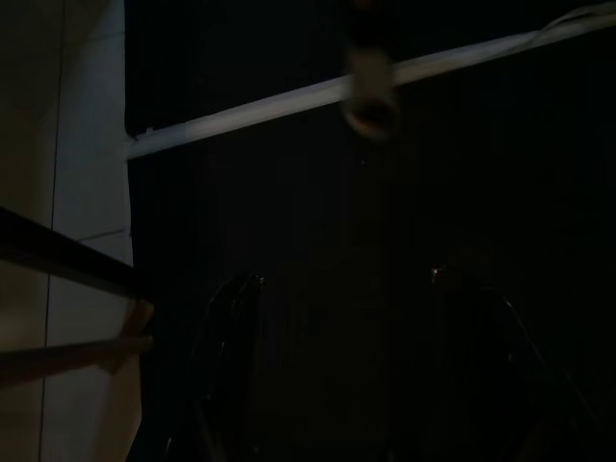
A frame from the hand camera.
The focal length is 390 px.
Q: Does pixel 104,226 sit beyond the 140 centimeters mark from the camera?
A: no
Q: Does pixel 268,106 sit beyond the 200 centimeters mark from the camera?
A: no
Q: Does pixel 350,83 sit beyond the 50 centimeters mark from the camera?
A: yes
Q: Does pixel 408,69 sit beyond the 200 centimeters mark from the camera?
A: no
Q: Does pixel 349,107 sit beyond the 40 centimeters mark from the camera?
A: yes
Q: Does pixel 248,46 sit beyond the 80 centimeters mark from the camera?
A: yes
